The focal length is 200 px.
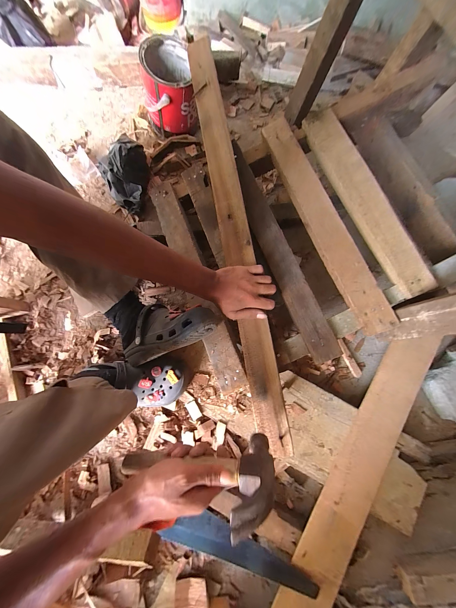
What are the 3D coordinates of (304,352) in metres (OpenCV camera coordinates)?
(0.158, 0.101, 0.419)

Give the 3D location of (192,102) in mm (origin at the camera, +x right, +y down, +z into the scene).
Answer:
(-96, -548, 549)

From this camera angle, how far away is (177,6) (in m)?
0.73

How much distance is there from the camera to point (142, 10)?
0.77 m

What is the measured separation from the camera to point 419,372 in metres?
0.49

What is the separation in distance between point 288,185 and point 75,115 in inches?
31.37

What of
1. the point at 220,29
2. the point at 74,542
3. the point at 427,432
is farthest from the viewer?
the point at 220,29

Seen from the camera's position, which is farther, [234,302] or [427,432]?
[427,432]

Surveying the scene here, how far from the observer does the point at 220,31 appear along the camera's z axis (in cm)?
72.7

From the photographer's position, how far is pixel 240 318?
0.39 meters

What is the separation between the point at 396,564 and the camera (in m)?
0.46

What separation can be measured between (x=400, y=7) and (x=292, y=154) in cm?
84.8

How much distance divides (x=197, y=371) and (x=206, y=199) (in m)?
0.42

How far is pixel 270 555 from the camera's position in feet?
1.39

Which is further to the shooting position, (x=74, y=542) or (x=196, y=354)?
(x=196, y=354)

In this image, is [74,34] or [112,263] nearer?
[112,263]

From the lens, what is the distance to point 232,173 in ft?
1.43

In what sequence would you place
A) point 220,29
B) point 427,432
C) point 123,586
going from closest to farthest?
point 123,586, point 427,432, point 220,29

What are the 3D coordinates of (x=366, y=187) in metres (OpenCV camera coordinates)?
(0.280, -0.237, 0.411)

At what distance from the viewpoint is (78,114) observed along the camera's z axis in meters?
0.70

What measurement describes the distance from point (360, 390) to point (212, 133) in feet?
2.32

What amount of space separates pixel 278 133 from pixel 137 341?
0.56 metres

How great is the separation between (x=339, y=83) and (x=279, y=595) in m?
1.45
